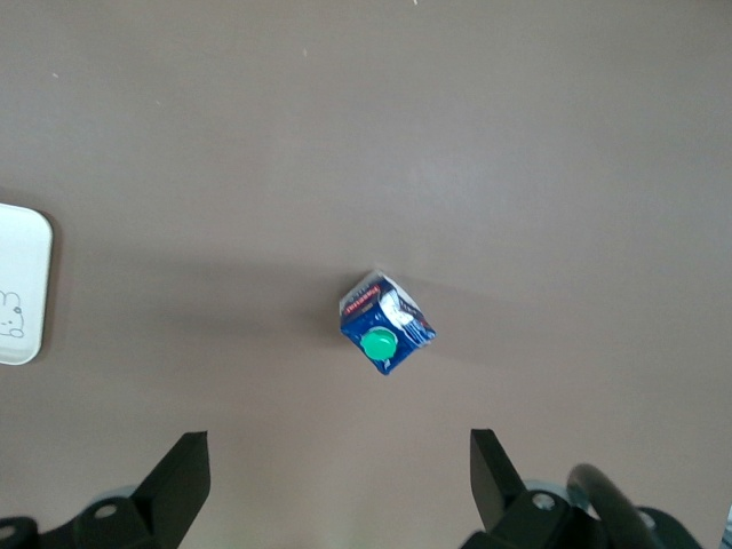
For alignment with the green cap @ x=380, y=340, is a left correction of the hand required? Return a boolean.
Answer: false
